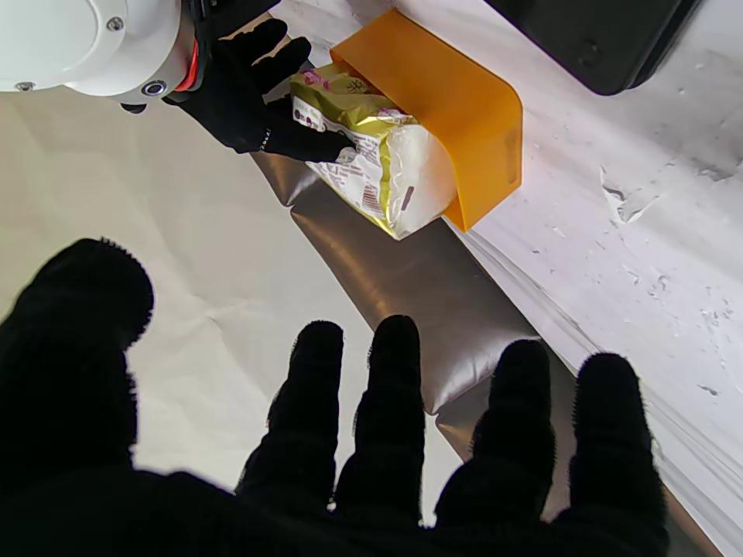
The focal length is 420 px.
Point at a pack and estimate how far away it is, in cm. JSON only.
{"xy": [372, 155], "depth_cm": 30.0}
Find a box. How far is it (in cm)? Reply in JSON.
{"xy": [450, 101], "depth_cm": 28.1}
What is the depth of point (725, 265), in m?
0.212
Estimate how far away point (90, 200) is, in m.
0.685
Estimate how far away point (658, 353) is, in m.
0.330
